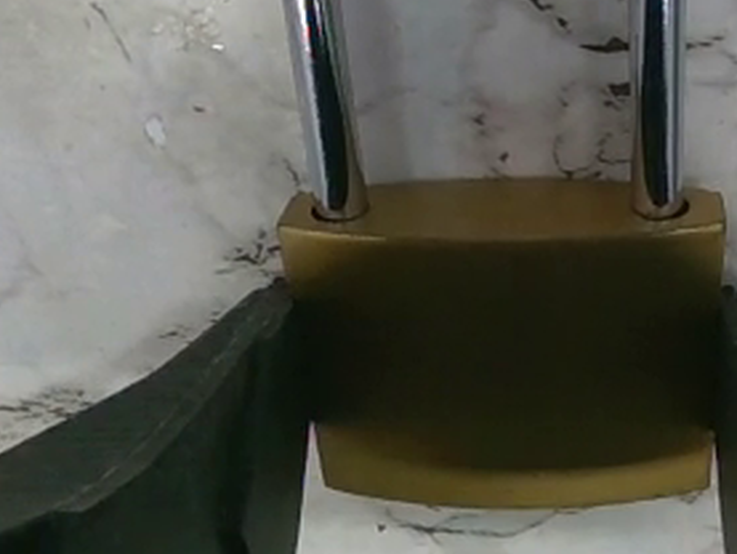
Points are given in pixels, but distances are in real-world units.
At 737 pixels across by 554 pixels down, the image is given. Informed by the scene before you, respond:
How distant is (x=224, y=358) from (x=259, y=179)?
0.034 meters

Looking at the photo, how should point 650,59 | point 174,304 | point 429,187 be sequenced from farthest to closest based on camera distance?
point 174,304 → point 429,187 → point 650,59

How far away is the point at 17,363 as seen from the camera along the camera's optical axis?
17.2 cm

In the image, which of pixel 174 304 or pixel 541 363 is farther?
pixel 174 304

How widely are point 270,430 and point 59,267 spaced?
0.178ft

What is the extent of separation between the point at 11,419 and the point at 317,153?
0.251 feet

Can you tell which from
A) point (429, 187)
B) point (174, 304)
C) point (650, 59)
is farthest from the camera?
point (174, 304)

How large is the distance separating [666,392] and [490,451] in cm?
2.6

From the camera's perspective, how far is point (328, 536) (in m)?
0.184

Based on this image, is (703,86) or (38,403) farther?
(38,403)

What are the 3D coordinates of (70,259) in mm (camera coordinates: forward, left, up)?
(160, 42, 3)

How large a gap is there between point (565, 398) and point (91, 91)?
0.075m

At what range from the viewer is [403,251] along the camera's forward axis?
135 millimetres

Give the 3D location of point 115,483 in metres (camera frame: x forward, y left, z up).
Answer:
(0.087, 0.019, -0.016)

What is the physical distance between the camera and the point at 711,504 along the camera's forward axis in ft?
0.550

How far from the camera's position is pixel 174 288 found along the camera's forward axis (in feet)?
0.523

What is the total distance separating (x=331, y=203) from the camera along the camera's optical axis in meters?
0.137

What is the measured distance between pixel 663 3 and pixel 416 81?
0.111 ft

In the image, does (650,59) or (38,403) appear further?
(38,403)

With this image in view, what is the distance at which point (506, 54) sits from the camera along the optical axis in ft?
0.428

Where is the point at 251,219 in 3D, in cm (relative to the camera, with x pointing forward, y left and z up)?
(15.1, 1.6, 0.8)

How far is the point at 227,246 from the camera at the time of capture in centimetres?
15.4

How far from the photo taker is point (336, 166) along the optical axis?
0.135 meters
